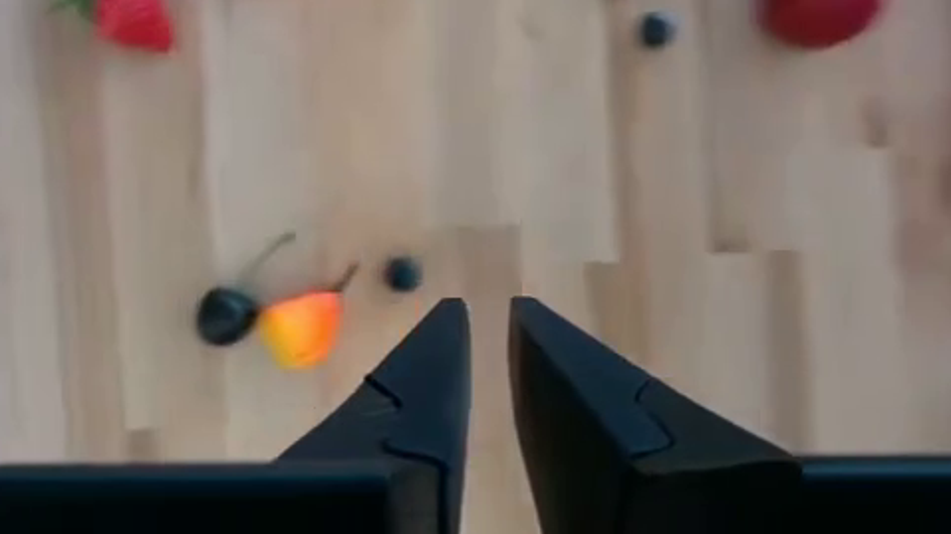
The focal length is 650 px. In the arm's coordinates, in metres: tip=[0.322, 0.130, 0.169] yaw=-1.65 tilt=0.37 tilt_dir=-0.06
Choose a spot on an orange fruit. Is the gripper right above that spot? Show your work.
Orange fruit: at (298, 330)
Spot straight below the gripper: (464, 274)
Gap right in the picture ~ -0.068 m
Gap up in the picture ~ -0.020 m
Picture right, in the arm's axes = (cos(yaw), sin(yaw)) = (cos(-1.65), sin(-1.65)) = (-0.079, -0.997)
Picture up, in the arm's axes = (-sin(yaw), cos(yaw)) = (0.997, -0.079)
Move = gap right * picture right + gap up * picture up = -0.068 * (-0.079, -0.997) + (-0.020) * (0.997, -0.079) = (-0.015, 0.069) m
Target = tip + move = (0.322, 0.130) + (-0.015, 0.069) = (0.307, 0.199) m
Length of the move = sqrt((-0.015)**2 + 0.069**2) = 0.071 m
Lined up (within 0.02 m)? 0.071 >= 0.02, so no
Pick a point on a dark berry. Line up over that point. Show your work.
Dark berry: at (227, 316)
Spot straight below the gripper: (464, 274)
Gap right in the picture ~ -0.097 m
Gap up in the picture ~ -0.016 m
Picture right, in the arm's axes = (cos(yaw), sin(yaw)) = (cos(-1.65), sin(-1.65)) = (-0.079, -0.997)
Picture up, in the arm's axes = (-sin(yaw), cos(yaw)) = (0.997, -0.079)
Move = gap right * picture right + gap up * picture up = -0.097 * (-0.079, -0.997) + (-0.016) * (0.997, -0.079) = (-0.008, 0.098) m
Target = tip + move = (0.322, 0.130) + (-0.008, 0.098) = (0.314, 0.228) m
Length of the move = sqrt((-0.008)**2 + 0.098**2) = 0.098 m
Lined up to begin with (within 0.02 m)? 0.098 >= 0.02, so no
